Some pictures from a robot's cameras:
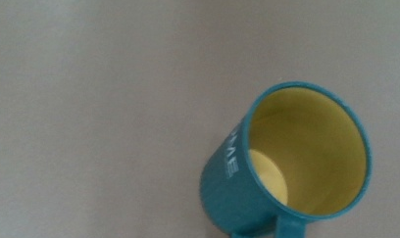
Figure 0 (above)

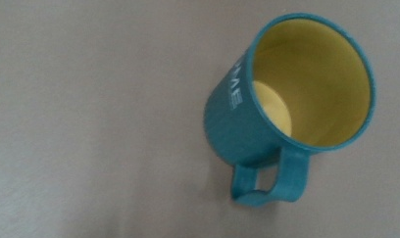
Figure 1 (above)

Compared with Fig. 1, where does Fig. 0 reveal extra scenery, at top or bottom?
Top

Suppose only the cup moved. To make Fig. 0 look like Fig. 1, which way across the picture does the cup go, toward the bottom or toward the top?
Toward the top

